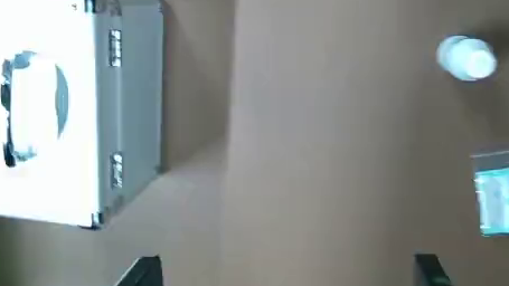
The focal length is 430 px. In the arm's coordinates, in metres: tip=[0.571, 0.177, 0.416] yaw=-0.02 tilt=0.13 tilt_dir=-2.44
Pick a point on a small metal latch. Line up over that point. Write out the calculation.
Small metal latch: pixel (114, 36)
Spot straight below the gripper: (340, 87)
Gap right in the image ≈ -0.225 m
Gap up in the image ≈ 0.071 m
Image right, in the arm's axes = (cos(yaw), sin(yaw)) = (cos(-0.02), sin(-0.02)) = (1.000, -0.020)
Image up, in the arm's axes = (-sin(yaw), cos(yaw)) = (0.020, 1.000)
Move = gap right × image right + gap up × image up = -0.225 × (1.000, -0.020) + 0.071 × (0.020, 1.000) = (-0.224, 0.075) m
Target = tip + move = (0.571, 0.177) + (-0.224, 0.075) = (0.347, 0.252) m
Length of the move = √((-0.224)² + 0.075²) = 0.236 m
Lined up to begin with (within 0.02 m)? 0.236 ≥ 0.02, so no
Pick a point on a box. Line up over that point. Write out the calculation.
Box: pixel (59, 62)
Spot straight below the gripper: (340, 87)
Gap right in the image ≈ -0.266 m
Gap up in the image ≈ 0.048 m
Image right, in the arm's axes = (cos(yaw), sin(yaw)) = (cos(-0.02), sin(-0.02)) = (1.000, -0.020)
Image up, in the arm's axes = (-sin(yaw), cos(yaw)) = (0.020, 1.000)
Move = gap right × image right + gap up × image up = -0.266 × (1.000, -0.020) + 0.048 × (0.020, 1.000) = (-0.265, 0.053) m
Target = tip + move = (0.571, 0.177) + (-0.265, 0.053) = (0.306, 0.230) m
Length of the move = √((-0.265)² + 0.053²) = 0.270 m
Lined up to begin with (within 0.02 m)? 0.270 ≥ 0.02, so no
